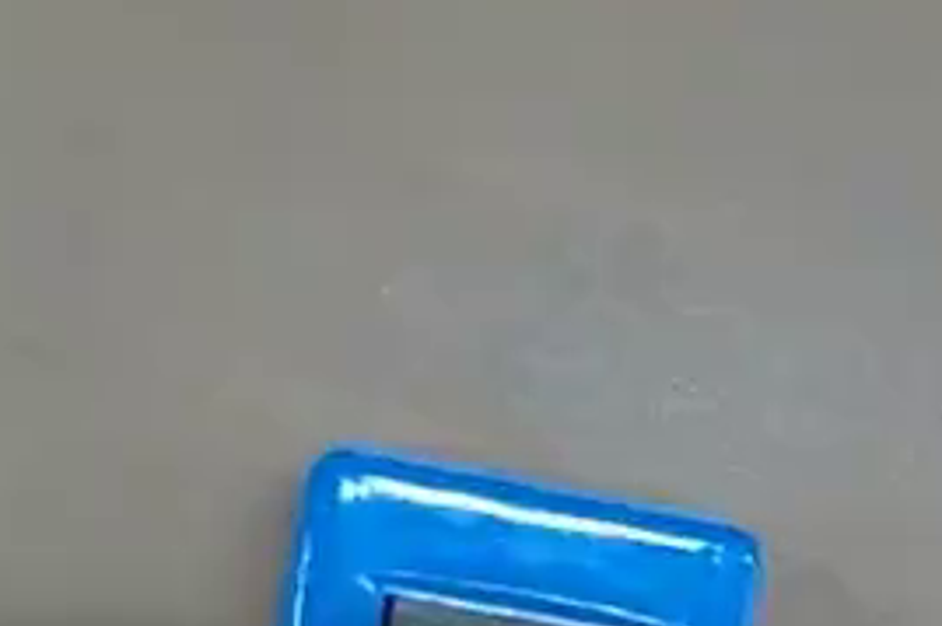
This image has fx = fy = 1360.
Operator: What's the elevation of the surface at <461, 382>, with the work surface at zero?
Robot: It's 0.0 centimetres up.
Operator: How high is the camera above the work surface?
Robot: The camera is at 17.8 centimetres.
